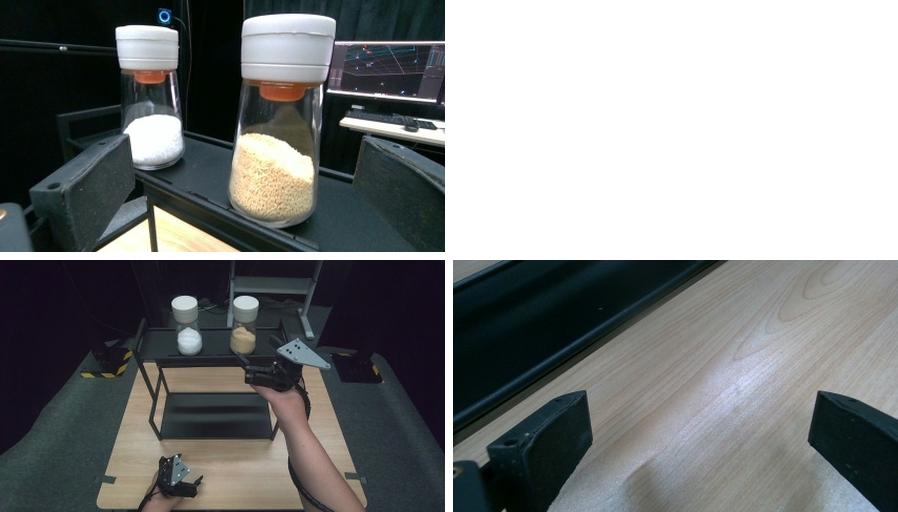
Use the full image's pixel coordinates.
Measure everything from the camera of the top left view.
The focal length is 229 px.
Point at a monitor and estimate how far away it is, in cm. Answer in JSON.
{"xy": [387, 67], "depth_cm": 142.0}
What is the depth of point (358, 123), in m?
1.249
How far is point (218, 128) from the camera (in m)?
1.691
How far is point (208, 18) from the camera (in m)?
1.350
